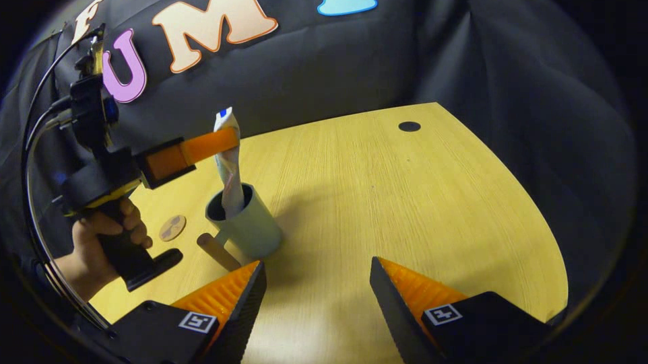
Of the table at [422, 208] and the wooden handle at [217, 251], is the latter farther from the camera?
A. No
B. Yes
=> A
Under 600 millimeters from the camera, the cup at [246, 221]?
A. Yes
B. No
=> A
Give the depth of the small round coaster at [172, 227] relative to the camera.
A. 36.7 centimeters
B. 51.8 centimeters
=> A
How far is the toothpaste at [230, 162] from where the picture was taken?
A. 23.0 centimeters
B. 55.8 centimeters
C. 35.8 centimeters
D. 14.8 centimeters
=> A
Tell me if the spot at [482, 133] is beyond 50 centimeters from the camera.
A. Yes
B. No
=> A
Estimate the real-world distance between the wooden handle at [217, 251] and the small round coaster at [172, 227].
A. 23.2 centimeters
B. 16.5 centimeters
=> A
